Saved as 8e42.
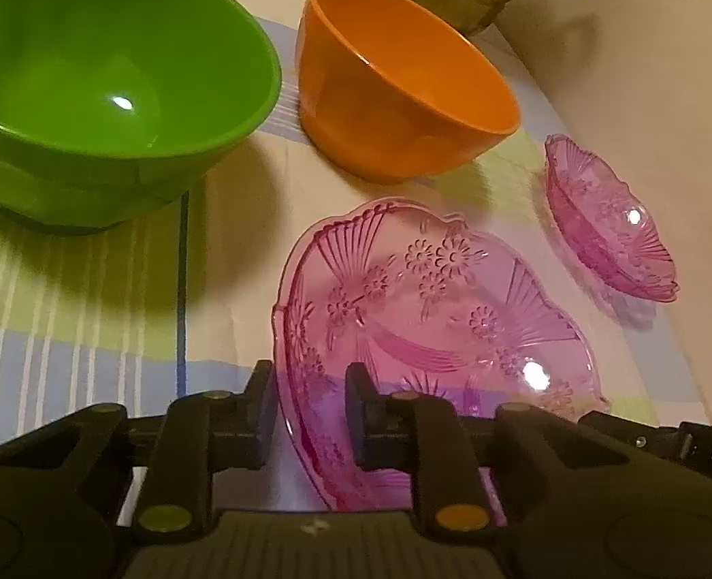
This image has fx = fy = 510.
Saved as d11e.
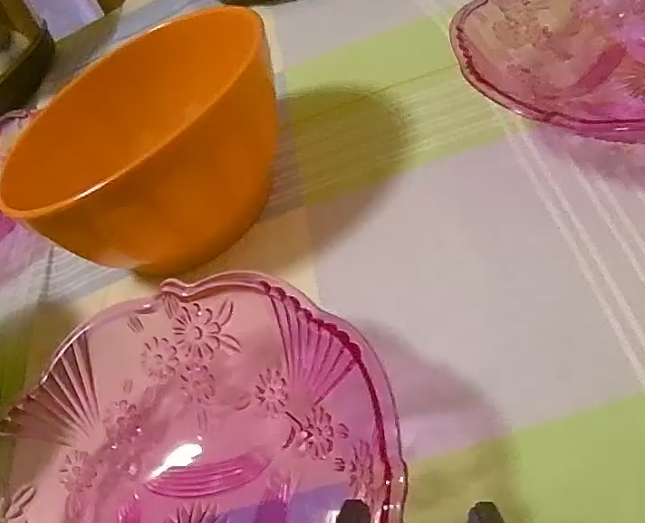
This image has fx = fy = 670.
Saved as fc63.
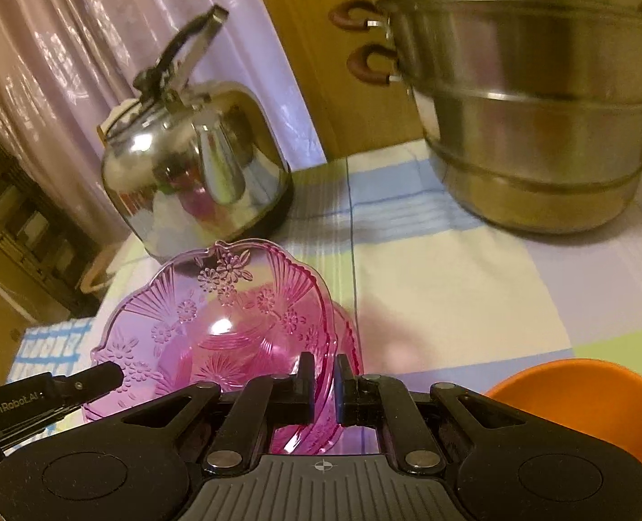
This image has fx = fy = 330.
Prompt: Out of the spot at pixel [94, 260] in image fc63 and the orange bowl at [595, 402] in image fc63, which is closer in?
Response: The orange bowl at [595, 402] in image fc63

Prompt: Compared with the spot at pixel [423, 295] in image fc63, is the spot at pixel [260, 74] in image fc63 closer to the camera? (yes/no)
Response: No

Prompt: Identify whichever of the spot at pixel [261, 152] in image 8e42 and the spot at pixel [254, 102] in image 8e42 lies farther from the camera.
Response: The spot at pixel [261, 152] in image 8e42

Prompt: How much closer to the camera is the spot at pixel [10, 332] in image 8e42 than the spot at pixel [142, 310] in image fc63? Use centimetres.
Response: 6.3 cm

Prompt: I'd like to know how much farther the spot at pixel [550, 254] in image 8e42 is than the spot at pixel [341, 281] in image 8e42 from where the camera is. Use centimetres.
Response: 15.8 cm

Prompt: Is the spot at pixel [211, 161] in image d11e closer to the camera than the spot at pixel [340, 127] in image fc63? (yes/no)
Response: Yes

